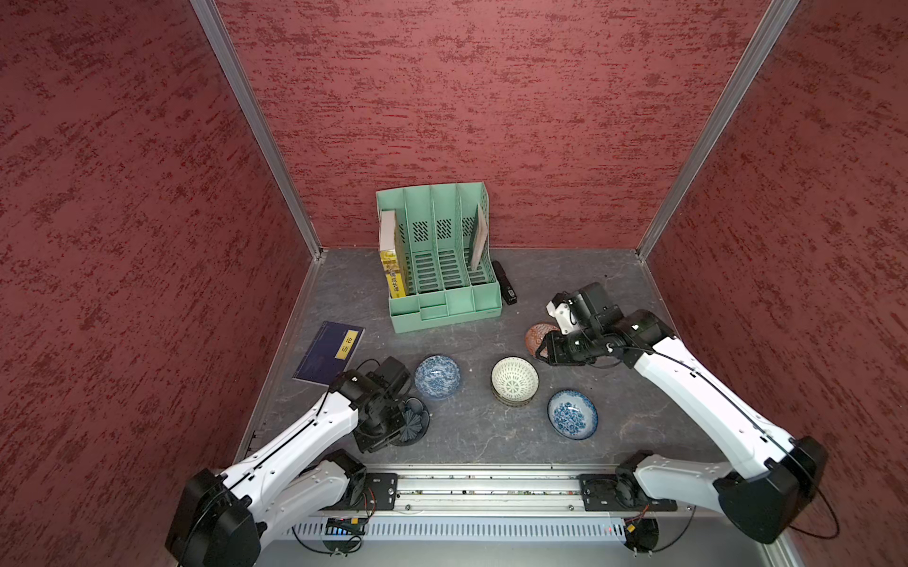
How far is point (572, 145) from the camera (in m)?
0.962
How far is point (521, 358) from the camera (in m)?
0.869
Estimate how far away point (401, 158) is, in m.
0.989
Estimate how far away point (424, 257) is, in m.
1.209
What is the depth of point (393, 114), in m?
0.892
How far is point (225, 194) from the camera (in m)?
0.801
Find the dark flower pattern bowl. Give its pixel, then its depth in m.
(415, 412), 0.844 m
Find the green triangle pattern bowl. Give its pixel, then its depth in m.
(514, 378), 0.884 m
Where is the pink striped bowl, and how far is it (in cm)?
(524, 402), 82.1 cm
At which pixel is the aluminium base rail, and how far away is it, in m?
(421, 493), 0.768 m
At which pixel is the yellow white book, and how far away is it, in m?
(387, 219), 0.933 m
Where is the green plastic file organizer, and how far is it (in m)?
(435, 224), 1.154 m
